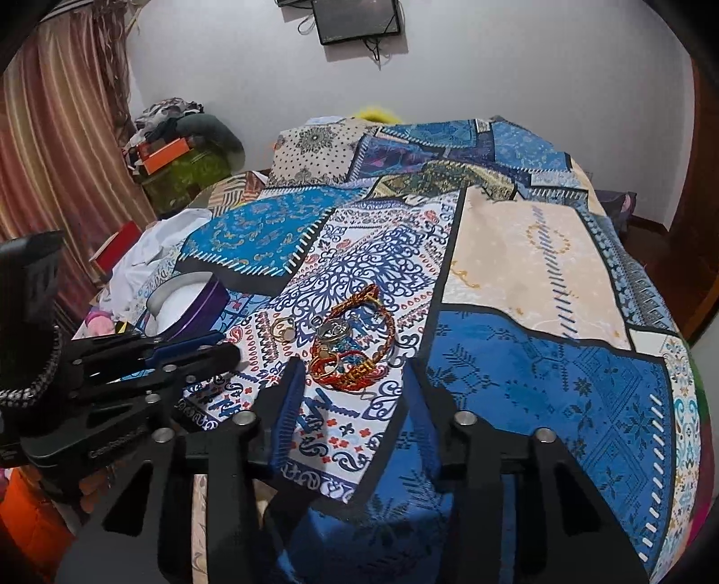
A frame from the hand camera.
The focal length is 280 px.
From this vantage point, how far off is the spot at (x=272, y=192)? approximately 624mm
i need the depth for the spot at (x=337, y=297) approximately 195mm
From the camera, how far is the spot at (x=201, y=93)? approximately 1248mm
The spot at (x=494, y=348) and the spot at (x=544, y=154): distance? approximately 626mm
